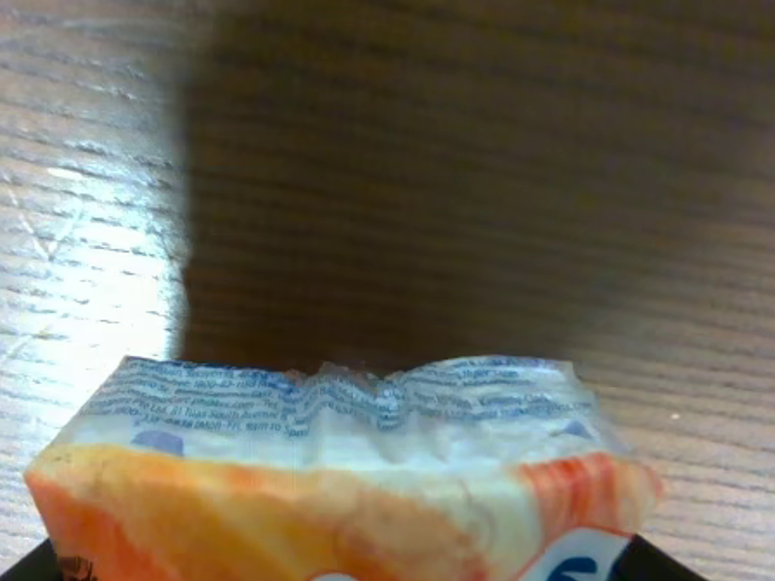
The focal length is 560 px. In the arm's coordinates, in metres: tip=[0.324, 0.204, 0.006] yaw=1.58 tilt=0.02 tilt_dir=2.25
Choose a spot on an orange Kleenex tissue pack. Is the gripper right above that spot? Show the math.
Orange Kleenex tissue pack: at (429, 493)
Where the gripper would land: (316, 444)
Offset right in the picture ≈ 0.012 m
Offset up in the picture ≈ 0.024 m (measured parallel to the ground, though from here the point appears below the landing spot)
Picture right, in the arm's axes = (cos(yaw), sin(yaw)) = (cos(1.58), sin(1.58)) = (-0.009, 1.000)
Picture up, in the arm's axes = (-sin(yaw), cos(yaw)) = (-1.000, -0.009)
Move = offset right × picture right + offset up × picture up = 0.012 × (-0.009, 1.000) + 0.024 × (-1.000, -0.009) = (-0.024, 0.012) m
New position = tip + move = (0.324, 0.204) + (-0.024, 0.012) = (0.300, 0.216) m
Length of the move = √((-0.024)² + 0.012²) = 0.027 m
Lined up (within 0.02 m)? 0.027 ≥ 0.02, so no
